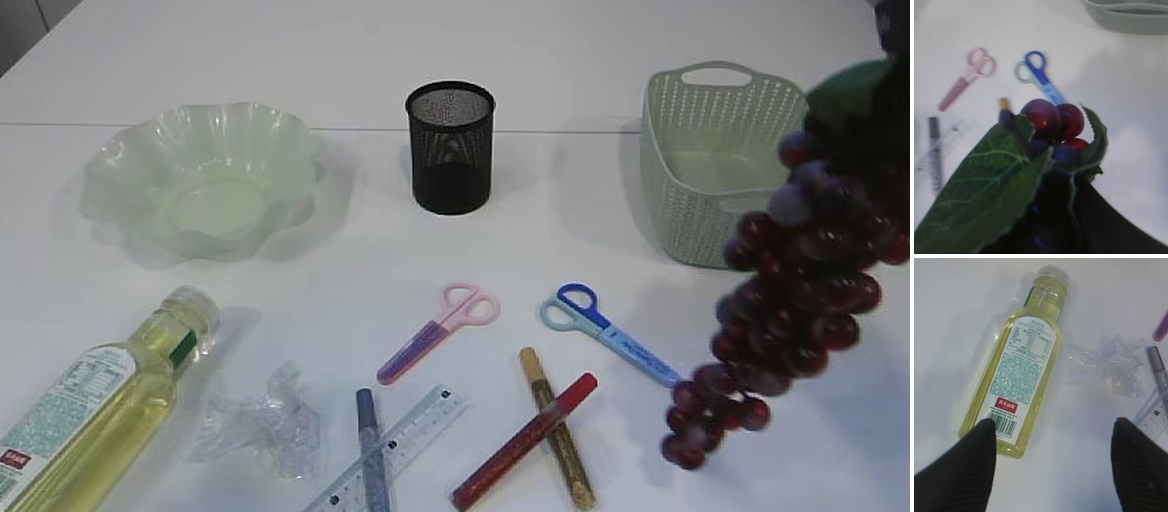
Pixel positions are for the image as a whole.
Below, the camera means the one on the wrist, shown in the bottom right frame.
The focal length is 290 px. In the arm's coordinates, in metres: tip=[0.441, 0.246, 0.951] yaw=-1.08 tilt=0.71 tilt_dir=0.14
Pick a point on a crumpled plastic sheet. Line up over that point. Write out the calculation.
Crumpled plastic sheet: at (1107, 357)
Where the gripper would land: (1008, 447)
Gap right in the image ≈ 0.128 m
Gap up in the image ≈ 0.107 m
Image right, in the arm's axes = (cos(yaw), sin(yaw)) = (cos(-1.08), sin(-1.08)) = (0.471, -0.882)
Image up, in the arm's axes = (-sin(yaw), cos(yaw)) = (0.882, 0.471)
Move = gap right · image right + gap up · image up = 0.128 · (0.471, -0.882) + 0.107 · (0.882, 0.471) = (0.155, -0.062) m
Target = tip + move = (0.441, 0.246) + (0.155, -0.062) = (0.596, 0.184) m
Distance to move = √(0.155² + (-0.062)²) = 0.167 m
Lined up before moving (within 0.02 m)? 0.167 ≥ 0.02, so no
